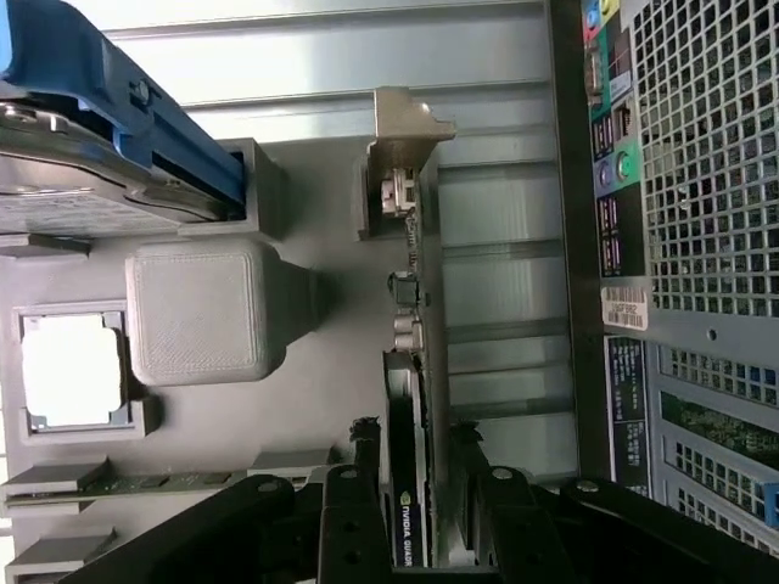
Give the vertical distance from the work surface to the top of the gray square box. approx. 14.3 cm
